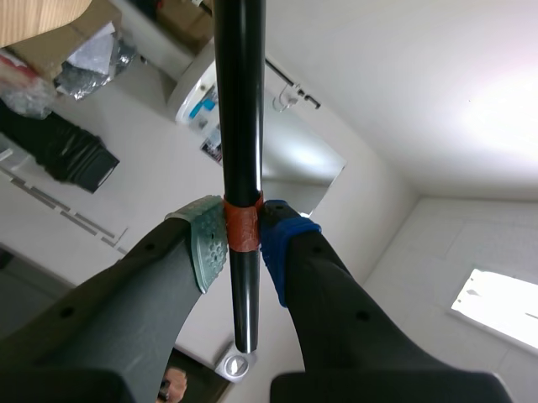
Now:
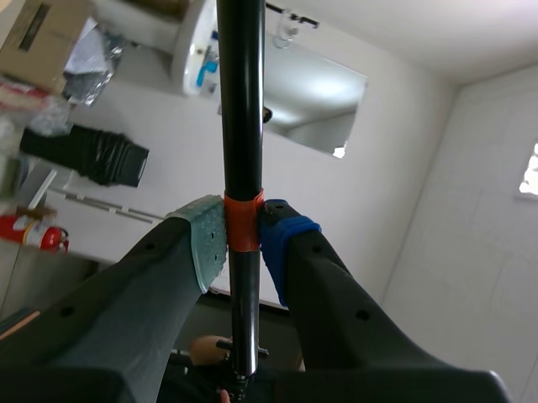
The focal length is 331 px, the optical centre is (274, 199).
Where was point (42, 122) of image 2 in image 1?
[20, 99]
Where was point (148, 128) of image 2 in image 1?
[127, 139]
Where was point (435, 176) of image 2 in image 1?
[382, 269]
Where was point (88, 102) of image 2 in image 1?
[77, 97]
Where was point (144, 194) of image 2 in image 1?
[98, 202]
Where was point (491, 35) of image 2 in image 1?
[457, 163]
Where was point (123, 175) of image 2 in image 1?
[83, 176]
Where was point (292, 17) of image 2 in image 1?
[299, 92]
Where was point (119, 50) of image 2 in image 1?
[127, 60]
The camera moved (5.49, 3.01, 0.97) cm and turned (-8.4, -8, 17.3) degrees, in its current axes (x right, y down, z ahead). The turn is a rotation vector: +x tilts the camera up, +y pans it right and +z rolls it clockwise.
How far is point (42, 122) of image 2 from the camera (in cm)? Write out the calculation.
Match in image 1: (20, 99)
Lens distortion: small
Corrected for the turn = (20, 99) rotated by (8.4, 8, -17.3) degrees = (55, 127)
Shift in x = 55 - 42 = 13 px
Pixels from centre = 55 - 274 = -219 px
Depth = (focal length * move right - pixels from centre * move ahead) / shift = (331 * 5.49 - (-219) * 0.97) / 13 = (1817.19 - (-212.43)) / 13 = 2029.62 / 13 = 156.1 cm
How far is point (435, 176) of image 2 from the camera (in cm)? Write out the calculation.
Match in image 1: (382, 269)
Lens distortion: small
Corrected for the turn = (382, 269) rotated by (8.4, 8, -17.3) degrees = (443, 179)
Shift in x = 443 - 435 = 8 px, too small to triangulate
Depth: about 239.6 cm
